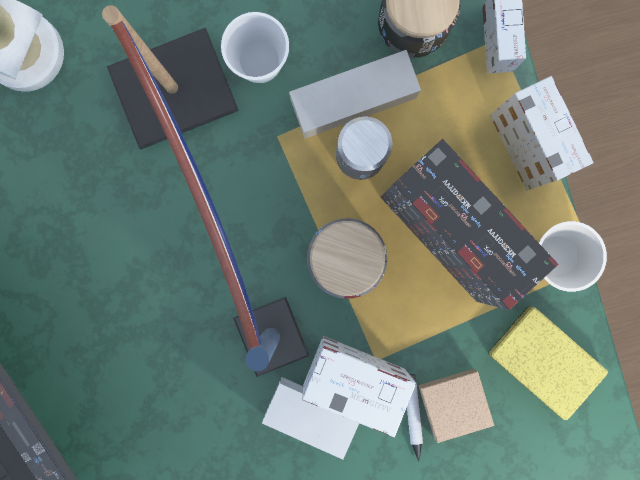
Estimate, in the real 3D scene, the distance from the box located at x=540, y=135 to the cup located at x=255, y=46.
(A) 34cm
(B) 57cm
(A)

At what distance from the camera does the spot at x=152, y=265 appear?
(A) 130cm
(B) 66cm
(A)

How far from the spot at x=76, y=175 is the jar located at x=347, y=258?
(A) 22cm
(B) 33cm
(B)

In this image, which is closer: the spot at x=419, y=178 or the cup located at x=255, y=46?
(A) the cup located at x=255, y=46
(B) the spot at x=419, y=178
(B)

